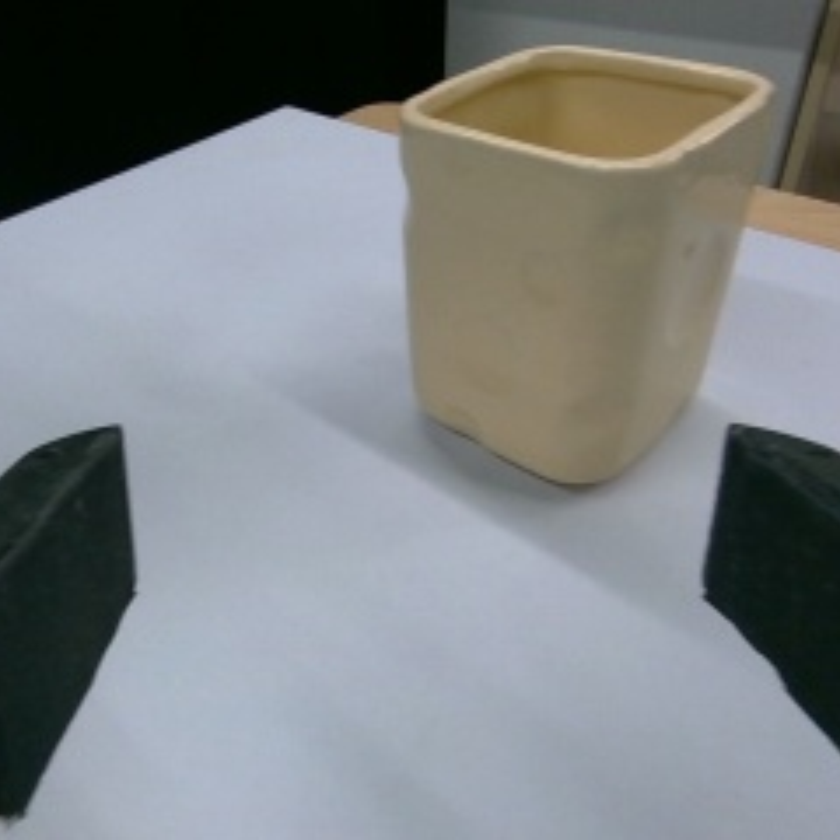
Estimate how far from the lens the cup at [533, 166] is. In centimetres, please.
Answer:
18 cm
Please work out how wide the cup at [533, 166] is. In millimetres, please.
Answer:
96 mm
